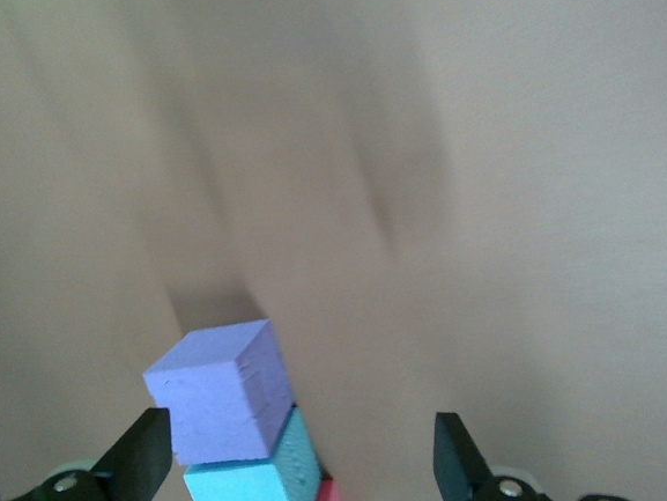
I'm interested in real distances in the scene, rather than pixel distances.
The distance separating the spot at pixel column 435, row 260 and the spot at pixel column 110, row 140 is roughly 21.3 cm.
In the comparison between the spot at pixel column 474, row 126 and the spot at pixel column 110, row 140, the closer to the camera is the spot at pixel column 474, row 126.
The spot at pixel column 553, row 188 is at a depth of 21.3 cm.
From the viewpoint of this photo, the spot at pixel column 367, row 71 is 22.4 cm away.
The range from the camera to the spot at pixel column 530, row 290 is 23.0 cm.
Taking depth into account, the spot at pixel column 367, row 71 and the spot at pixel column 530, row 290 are 13.9 cm apart.
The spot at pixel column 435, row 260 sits 24.1 cm from the camera.
